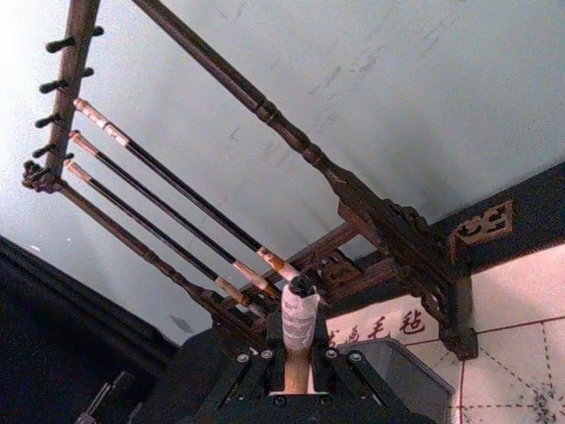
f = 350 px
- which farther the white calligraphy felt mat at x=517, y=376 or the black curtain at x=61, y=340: black curtain
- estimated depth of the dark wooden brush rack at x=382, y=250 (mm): 234
